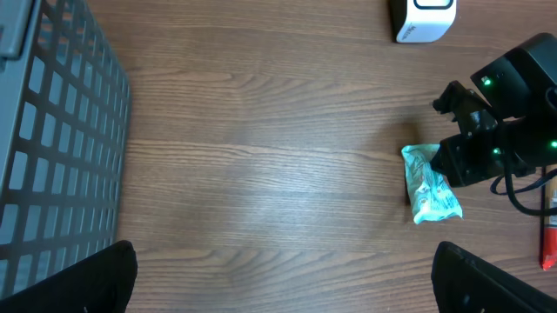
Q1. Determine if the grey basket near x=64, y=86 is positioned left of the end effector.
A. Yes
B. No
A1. A.

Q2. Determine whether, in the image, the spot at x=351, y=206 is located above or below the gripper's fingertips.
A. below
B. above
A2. B.

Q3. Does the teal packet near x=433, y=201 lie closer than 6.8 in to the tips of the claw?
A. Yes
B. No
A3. B.

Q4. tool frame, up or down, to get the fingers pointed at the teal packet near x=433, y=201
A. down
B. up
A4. A.

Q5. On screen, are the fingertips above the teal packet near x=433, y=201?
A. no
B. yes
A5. A.

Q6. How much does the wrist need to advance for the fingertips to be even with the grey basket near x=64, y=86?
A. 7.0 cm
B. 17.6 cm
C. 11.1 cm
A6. B.

